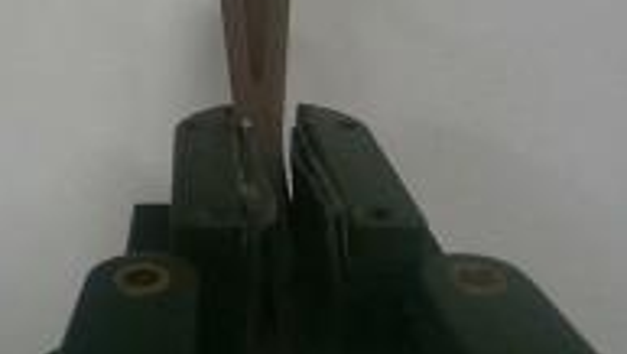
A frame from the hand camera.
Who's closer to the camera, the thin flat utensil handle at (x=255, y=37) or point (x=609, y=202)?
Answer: the thin flat utensil handle at (x=255, y=37)
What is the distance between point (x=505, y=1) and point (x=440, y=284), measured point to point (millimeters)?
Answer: 90 mm
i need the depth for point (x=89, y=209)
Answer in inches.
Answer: 5.2 in
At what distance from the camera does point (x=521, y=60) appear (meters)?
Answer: 0.145 m
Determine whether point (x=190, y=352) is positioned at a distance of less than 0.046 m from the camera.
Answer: no
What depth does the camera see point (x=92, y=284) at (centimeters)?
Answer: 7.0 cm
